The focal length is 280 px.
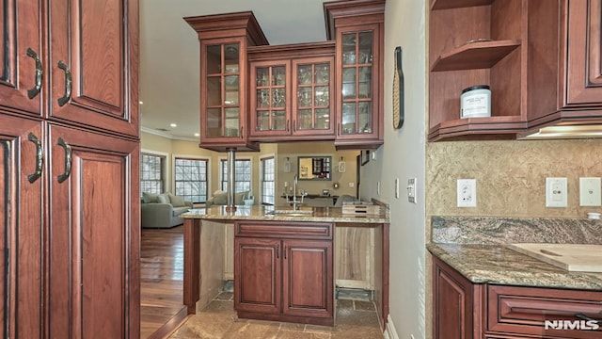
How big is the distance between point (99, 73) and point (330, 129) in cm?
188

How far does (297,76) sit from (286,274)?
1.75 meters

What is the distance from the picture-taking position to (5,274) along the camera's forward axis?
2.11ft

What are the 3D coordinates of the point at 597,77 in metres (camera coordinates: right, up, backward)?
(0.91, 0.28, -0.86)

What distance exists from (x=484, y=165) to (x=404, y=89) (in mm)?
635

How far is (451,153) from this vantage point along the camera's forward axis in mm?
1253

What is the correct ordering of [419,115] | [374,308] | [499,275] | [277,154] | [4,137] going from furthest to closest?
1. [277,154]
2. [374,308]
3. [419,115]
4. [499,275]
5. [4,137]

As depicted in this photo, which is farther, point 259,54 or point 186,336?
point 259,54

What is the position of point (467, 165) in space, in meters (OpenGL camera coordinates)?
(0.75, 0.02, -1.25)

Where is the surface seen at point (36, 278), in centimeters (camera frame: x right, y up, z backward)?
(-68, -28, -71)

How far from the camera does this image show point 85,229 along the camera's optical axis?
33.7 inches

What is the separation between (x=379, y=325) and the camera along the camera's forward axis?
2297 mm

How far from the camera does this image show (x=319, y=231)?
2.25 m

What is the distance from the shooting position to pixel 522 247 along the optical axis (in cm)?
113

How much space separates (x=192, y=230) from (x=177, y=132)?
642cm

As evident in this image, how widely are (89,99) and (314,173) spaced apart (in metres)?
6.63

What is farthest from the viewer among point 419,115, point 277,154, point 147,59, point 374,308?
point 277,154

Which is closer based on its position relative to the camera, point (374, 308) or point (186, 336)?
point (186, 336)

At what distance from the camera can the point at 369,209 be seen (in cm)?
241

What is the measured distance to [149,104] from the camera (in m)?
5.18

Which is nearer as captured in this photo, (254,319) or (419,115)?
(419,115)

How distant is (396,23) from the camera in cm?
187

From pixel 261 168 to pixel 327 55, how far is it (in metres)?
6.12
